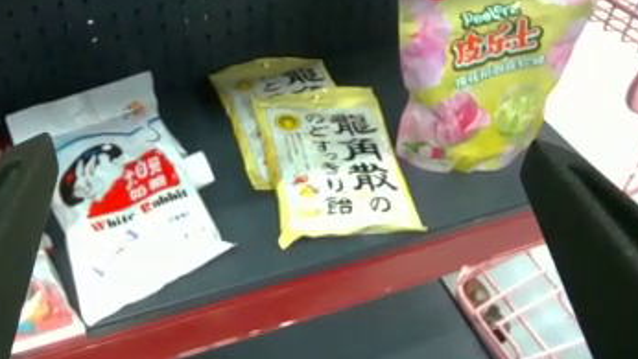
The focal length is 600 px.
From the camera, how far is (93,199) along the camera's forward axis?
19.64 inches

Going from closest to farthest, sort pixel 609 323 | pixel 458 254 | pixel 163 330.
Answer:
1. pixel 609 323
2. pixel 163 330
3. pixel 458 254

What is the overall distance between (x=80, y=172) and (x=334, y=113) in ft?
0.851

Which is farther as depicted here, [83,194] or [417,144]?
[417,144]

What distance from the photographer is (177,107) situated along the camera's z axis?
0.648m

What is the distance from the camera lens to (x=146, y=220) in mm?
502

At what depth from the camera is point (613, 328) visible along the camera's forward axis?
0.103m

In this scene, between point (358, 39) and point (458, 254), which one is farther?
point (358, 39)

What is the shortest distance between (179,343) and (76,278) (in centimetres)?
10.0

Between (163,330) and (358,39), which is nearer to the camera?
(163,330)

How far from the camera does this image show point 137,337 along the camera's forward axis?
1.553 feet

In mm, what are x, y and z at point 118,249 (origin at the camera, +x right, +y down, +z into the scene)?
(-166, 59, 486)

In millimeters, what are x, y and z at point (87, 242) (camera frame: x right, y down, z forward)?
(-192, 53, 483)

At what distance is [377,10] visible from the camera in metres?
0.726

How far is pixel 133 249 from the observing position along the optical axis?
1.603 ft

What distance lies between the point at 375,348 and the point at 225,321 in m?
0.449

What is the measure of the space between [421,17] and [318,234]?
204 millimetres

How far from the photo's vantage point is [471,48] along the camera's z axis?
1.791 feet

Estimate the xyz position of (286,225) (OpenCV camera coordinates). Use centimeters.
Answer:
(-3.0, 4.1, 53.0)

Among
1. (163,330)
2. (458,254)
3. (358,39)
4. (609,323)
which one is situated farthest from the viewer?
(358,39)

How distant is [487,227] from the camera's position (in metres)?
0.581

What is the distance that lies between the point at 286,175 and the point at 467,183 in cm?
17.8

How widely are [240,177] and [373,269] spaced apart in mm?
154
